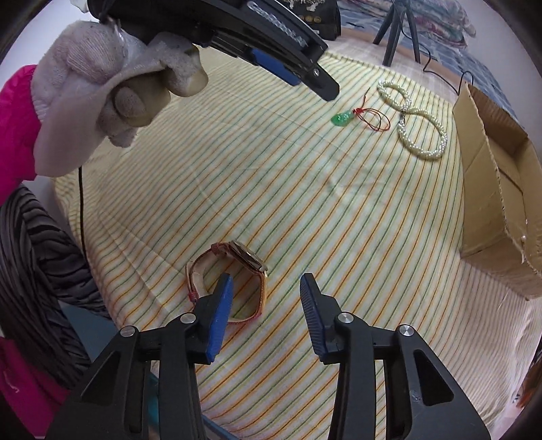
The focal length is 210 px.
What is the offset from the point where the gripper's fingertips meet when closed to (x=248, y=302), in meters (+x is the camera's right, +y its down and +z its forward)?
(-0.014, 0.019, 0.012)

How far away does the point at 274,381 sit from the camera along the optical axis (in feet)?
0.381

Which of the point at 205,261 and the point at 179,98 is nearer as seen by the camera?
the point at 205,261

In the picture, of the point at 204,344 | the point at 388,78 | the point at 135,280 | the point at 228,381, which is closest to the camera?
the point at 204,344

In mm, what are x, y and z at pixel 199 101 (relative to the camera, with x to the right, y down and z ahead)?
(-91, -169, 237)

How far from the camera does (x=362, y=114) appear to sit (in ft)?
0.629

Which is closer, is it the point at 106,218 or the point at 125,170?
the point at 106,218

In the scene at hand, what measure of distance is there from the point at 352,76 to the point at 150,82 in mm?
271

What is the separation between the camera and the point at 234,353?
0.419 ft

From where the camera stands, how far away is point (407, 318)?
0.118m

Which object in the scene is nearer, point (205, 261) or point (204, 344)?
point (204, 344)

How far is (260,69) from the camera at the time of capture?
0.252 metres

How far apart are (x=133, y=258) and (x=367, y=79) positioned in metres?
0.365

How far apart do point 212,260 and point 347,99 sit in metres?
0.231

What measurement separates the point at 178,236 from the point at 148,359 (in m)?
0.120

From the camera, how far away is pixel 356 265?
14.1cm

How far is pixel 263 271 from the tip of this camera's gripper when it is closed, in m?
0.008

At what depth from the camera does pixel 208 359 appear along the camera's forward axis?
0.202ft

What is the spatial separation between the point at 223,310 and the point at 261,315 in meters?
0.056

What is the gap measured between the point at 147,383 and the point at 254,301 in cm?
9.6

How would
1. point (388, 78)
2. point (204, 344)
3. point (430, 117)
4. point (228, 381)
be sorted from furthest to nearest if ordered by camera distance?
point (388, 78)
point (430, 117)
point (228, 381)
point (204, 344)

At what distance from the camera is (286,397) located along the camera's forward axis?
11.0 cm

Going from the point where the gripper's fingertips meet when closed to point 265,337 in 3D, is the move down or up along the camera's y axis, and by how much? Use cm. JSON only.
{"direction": "down", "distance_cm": 4.2}

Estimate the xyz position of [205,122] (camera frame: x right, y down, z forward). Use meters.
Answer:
(-0.073, -0.122, 0.218)

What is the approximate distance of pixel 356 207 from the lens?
0.156m

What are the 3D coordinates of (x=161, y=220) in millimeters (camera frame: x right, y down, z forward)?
(-98, -4, 177)

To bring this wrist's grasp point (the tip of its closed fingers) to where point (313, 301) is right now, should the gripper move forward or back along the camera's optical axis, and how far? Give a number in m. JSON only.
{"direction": "back", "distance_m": 0.040}
